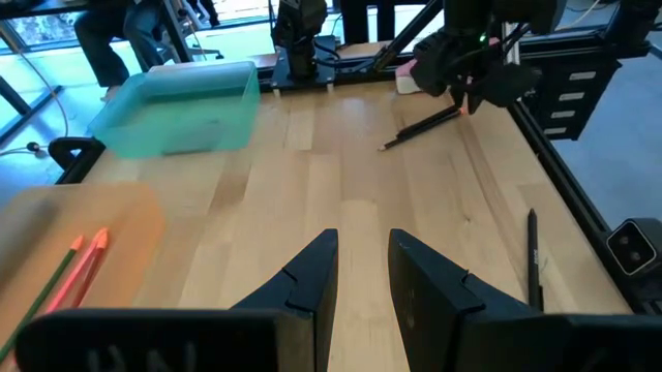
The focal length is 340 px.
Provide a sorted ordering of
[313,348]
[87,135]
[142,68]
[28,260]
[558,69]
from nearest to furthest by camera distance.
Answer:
[313,348] < [28,260] < [87,135] < [558,69] < [142,68]

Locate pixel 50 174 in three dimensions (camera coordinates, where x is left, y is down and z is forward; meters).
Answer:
(1.817, -0.098, 2.122)

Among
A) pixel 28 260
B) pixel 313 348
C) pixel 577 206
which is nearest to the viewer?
pixel 313 348

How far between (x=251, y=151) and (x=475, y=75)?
1.171 feet

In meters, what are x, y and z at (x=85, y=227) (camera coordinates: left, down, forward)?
(0.355, 0.055, 0.474)

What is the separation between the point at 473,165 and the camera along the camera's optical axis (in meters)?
0.480

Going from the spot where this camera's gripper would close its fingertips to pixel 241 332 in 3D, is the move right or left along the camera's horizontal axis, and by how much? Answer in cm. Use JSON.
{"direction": "left", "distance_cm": 2.0}

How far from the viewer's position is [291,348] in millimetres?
44

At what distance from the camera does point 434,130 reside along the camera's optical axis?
1.782 ft

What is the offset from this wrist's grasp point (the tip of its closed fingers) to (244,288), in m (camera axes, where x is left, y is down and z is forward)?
(0.113, 0.095, 0.275)

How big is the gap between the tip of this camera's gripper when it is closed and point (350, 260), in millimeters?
293

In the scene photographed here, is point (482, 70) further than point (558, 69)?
No

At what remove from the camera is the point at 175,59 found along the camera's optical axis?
8.068ft

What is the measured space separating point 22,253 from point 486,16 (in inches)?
26.27

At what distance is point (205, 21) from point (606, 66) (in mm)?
2845

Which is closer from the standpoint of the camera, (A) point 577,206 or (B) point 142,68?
(A) point 577,206

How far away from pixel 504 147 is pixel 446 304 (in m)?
0.505

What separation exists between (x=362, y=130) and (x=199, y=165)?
27.6 cm

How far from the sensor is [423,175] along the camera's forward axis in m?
0.477

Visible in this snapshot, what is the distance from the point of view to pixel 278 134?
1.909 feet

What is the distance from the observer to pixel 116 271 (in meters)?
0.420

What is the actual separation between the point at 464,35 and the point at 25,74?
4272 mm

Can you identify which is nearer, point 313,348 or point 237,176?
point 313,348

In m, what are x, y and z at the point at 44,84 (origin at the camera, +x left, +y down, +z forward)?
(2.615, -0.953, 3.000)

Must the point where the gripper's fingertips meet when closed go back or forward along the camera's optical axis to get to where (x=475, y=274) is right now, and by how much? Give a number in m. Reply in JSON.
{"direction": "forward", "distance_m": 0.257}

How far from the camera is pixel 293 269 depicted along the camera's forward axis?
76mm

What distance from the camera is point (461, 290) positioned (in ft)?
0.215
